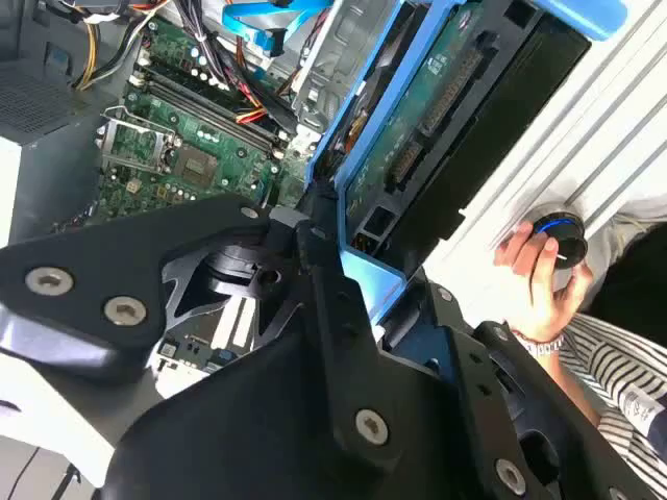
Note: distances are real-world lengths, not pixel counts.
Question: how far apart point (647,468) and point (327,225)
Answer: 82.5 centimeters

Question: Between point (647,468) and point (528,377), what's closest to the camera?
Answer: point (528,377)

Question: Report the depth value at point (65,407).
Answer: 5.9 centimeters

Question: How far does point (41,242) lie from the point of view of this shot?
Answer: 6.9 centimeters

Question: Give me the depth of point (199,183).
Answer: 45.5 centimeters

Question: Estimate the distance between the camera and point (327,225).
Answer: 12.7 centimeters

